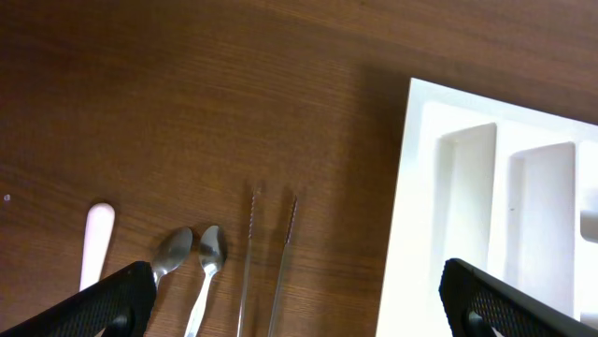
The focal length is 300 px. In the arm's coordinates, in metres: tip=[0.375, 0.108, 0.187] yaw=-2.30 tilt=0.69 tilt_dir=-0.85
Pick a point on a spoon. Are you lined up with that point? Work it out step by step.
Spoon: pixel (169, 258)
Where the gripper would land if lowered vertically: (276, 250)
Error right in the image ≈ -0.094 m
Error up in the image ≈ -0.007 m
Image right, in the arm's axes = (cos(yaw), sin(yaw)) = (cos(-2.30), sin(-2.30)) = (-0.666, -0.746)
Image up, in the arm's axes = (-sin(yaw), cos(yaw)) = (0.746, -0.666)
Move = error right · image right + error up · image up = -0.094 · (-0.666, -0.746) + (-0.007) · (0.746, -0.666) = (0.057, 0.075) m
Goal = tip + move = (0.375, 0.108) + (0.057, 0.075) = (0.432, 0.183) m
Distance to move = √(0.057² + 0.075²) = 0.094 m
Lined up (within 0.02 m)? 0.094 ≥ 0.02, so no
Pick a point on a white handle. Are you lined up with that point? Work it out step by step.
White handle: pixel (196, 317)
Where the gripper would land if lowered vertically: (276, 250)
Error right in the image ≈ -0.070 m
Error up in the image ≈ -0.058 m
Image right, in the arm's axes = (cos(yaw), sin(yaw)) = (cos(-2.30), sin(-2.30)) = (-0.666, -0.746)
Image up, in the arm's axes = (-sin(yaw), cos(yaw)) = (0.746, -0.666)
Move = error right · image right + error up · image up = -0.070 · (-0.666, -0.746) + (-0.058) · (0.746, -0.666) = (0.003, 0.091) m
Goal = tip + move = (0.375, 0.108) + (0.003, 0.091) = (0.378, 0.199) m
Distance to move = √(0.003² + 0.091²) = 0.091 m
Lined up (within 0.02 m)? 0.091 ≥ 0.02, so no
